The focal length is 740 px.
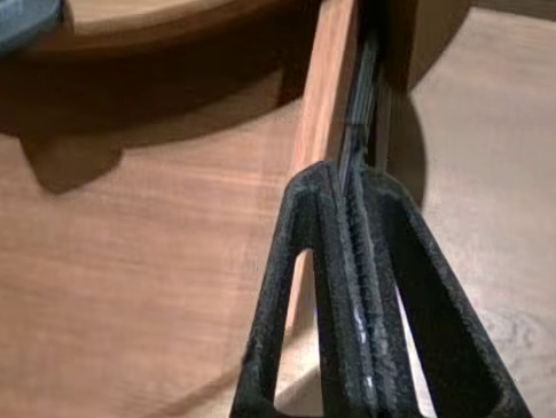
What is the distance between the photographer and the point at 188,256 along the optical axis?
1.216 feet

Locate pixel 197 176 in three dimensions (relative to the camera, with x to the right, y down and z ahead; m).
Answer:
(-0.042, -0.017, 0.384)

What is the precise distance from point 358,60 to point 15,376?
0.22m

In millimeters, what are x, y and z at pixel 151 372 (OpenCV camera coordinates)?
(-61, 78, 352)

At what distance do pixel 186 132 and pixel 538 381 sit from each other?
1.869 ft

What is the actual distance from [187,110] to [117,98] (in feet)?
0.13

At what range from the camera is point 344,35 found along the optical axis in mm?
321

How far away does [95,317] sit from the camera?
364mm

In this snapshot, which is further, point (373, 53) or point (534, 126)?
point (534, 126)

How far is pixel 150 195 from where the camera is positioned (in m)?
0.38

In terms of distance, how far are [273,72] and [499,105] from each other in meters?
0.61

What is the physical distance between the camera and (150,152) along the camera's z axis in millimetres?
391

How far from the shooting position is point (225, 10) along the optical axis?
0.993 ft

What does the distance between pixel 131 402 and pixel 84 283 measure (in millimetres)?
65

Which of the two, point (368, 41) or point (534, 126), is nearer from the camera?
point (368, 41)

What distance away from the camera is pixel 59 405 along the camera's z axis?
1.143 feet

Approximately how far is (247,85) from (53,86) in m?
0.11

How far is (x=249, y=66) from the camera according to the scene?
0.40m

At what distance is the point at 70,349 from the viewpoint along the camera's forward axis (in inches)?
14.14

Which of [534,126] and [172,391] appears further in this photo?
[534,126]

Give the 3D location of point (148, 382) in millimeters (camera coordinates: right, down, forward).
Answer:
(-62, 83, 350)
